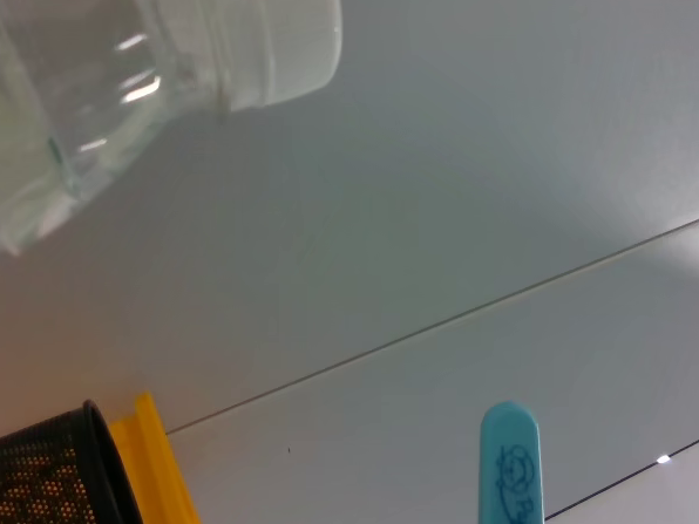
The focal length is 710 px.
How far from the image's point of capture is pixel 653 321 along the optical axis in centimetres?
74.9

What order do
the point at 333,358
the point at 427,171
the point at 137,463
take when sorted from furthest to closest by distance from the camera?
the point at 333,358, the point at 427,171, the point at 137,463

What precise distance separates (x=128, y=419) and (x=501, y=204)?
0.32 meters

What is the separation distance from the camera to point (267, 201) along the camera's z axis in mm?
470

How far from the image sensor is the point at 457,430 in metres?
0.71

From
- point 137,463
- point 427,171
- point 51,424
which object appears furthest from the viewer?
point 427,171

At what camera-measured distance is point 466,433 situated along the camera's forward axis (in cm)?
71.8

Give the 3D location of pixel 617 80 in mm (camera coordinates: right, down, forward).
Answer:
(201, -137, 545)

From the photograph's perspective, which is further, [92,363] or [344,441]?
[344,441]

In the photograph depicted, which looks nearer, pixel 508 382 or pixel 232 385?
pixel 232 385

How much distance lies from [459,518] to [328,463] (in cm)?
23.3

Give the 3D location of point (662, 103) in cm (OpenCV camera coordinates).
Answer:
(24.9, -12.6, 57.9)

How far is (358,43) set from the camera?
0.44 m

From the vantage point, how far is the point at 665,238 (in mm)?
680

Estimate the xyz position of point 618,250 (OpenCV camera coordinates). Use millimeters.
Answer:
(245, -11, 660)

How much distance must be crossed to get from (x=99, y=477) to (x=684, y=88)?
52.4cm

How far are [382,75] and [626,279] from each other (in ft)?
1.19

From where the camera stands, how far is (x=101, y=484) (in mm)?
272

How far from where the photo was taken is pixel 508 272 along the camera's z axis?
0.61 m

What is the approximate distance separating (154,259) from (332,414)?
0.768ft

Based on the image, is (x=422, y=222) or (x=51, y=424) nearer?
(x=51, y=424)

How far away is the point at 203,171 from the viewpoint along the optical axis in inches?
17.26

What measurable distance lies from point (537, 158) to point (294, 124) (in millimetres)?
208
